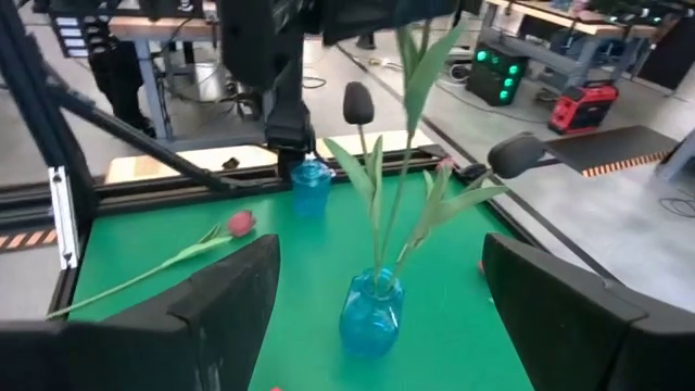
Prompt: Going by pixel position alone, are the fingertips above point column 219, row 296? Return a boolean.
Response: true

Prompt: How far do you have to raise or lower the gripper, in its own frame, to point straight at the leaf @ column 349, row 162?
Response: down: 4.0 cm

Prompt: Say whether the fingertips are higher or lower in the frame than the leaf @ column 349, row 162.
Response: lower

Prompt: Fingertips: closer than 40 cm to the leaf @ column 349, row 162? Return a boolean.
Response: true

